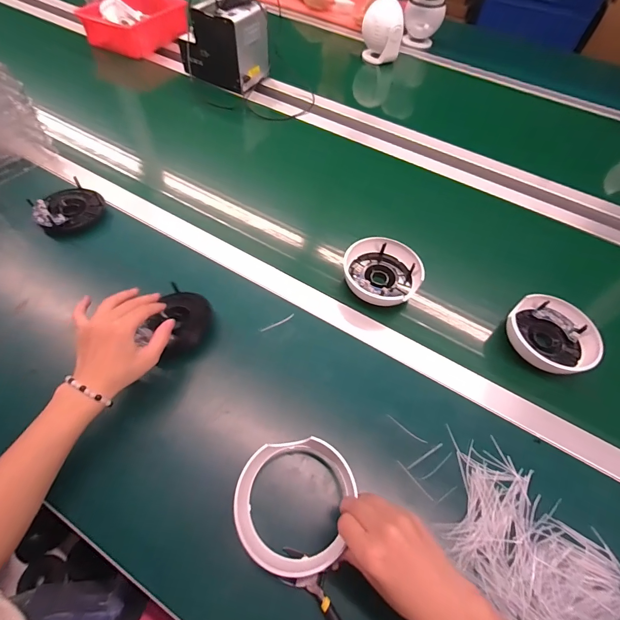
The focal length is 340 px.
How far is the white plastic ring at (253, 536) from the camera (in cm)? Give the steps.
Endpoints: (295, 441), (295, 579)
Real span: about 13.7 cm
Span in pixels = 579 - 441 = 138 px
Distance = focal length * real span / span in pixels = 340 * 13.7 / 138 = 33.8 cm
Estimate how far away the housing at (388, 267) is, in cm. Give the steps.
Endpoints: (343, 271), (425, 271)
Real span: about 12.3 cm
Span in pixels = 425 - 343 = 82 px
Distance = focal length * real span / span in pixels = 340 * 12.3 / 82 = 51.0 cm
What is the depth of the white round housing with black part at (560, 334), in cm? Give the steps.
Endpoints: (506, 335), (600, 335)
Real span: about 13.0 cm
Span in pixels = 600 - 506 = 94 px
Distance = focal length * real span / span in pixels = 340 * 13.0 / 94 = 47.0 cm
